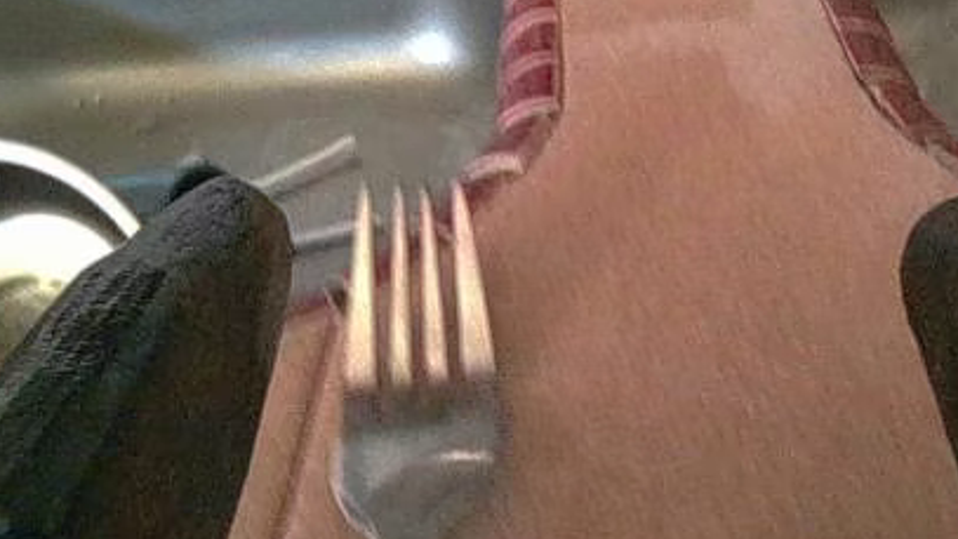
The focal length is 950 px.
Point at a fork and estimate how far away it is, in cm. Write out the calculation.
Location: (415, 453)
Edges: (336, 463), (490, 477)
Size in pixels = sqrt((490 - 336)**2 + (477 - 463)**2) = 155 px
Actual size ~ 2.3 cm
Distance from the camera = focal length * actual size / size in pixels = 950 * 2.3 / 155 = 14.1 cm
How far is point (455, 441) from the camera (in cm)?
13.5
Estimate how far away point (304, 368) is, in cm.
15.1
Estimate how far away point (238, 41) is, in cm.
47.9
